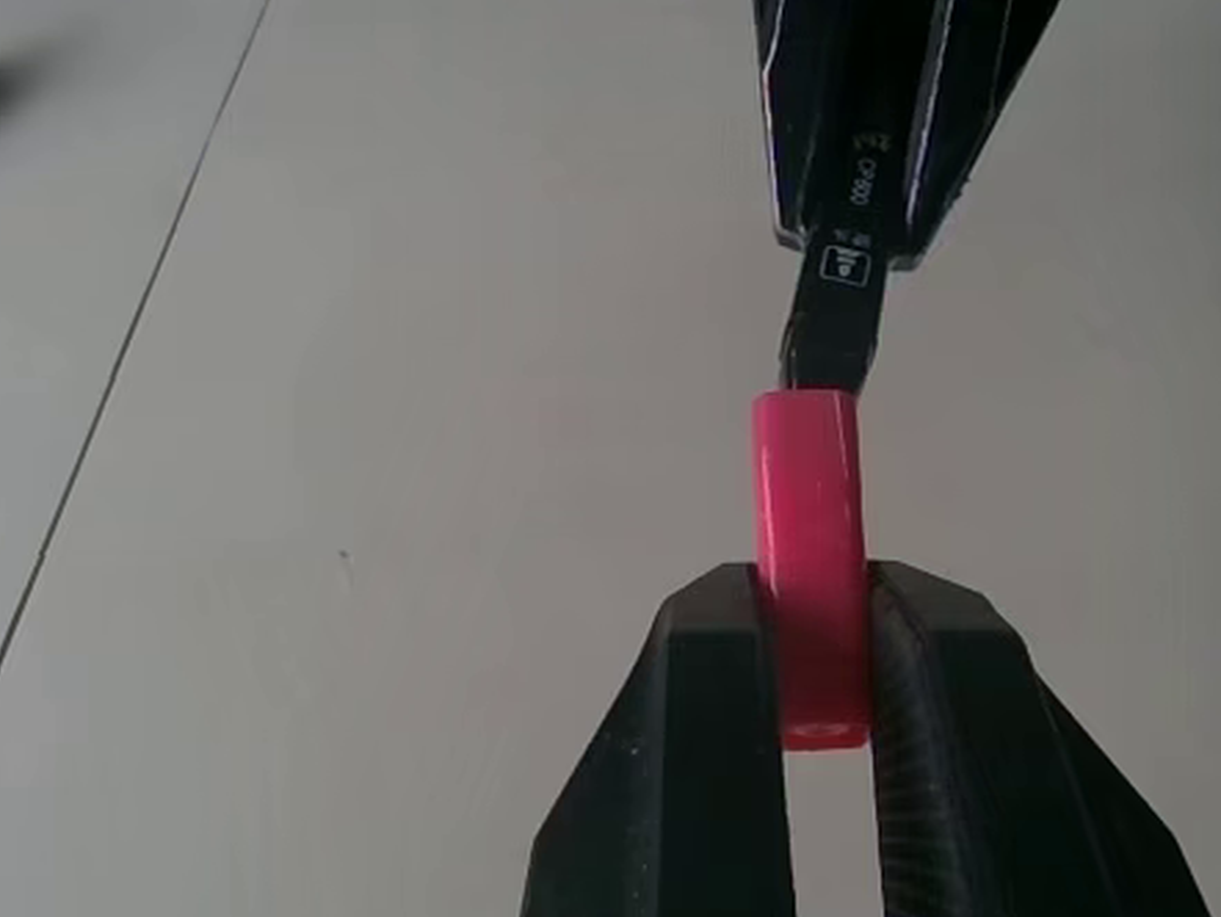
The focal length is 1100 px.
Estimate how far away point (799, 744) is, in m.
0.09
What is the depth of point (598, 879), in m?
0.06
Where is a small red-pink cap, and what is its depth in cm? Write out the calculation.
Position in the image: (810, 553)
Edge pixels: (800, 391), (823, 750)
Size in the image = √((823 - 800)² + (750 - 391)²) = 360 px
Real size ≈ 3.2 cm
Distance from the camera = focal length × real size / size in the image = 1100 × 3.2 / 360 = 9.8 cm
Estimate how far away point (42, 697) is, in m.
0.20
